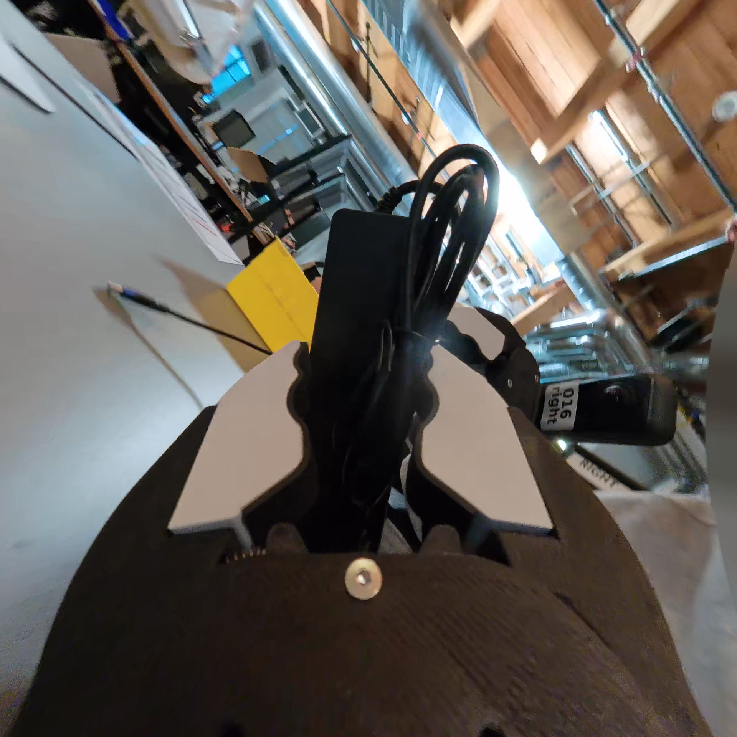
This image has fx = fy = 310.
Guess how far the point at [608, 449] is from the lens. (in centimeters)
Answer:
That's 286.2 cm.
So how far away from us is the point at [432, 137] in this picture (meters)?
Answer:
3.991 m, roughly.
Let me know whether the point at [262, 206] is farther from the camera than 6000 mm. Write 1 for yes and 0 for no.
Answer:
0
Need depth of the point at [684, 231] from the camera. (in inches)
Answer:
Around 87.1 in.
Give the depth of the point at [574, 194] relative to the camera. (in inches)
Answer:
Somewhere near 115.3 in.
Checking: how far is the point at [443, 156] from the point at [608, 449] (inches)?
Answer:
It's about 142.9 in.
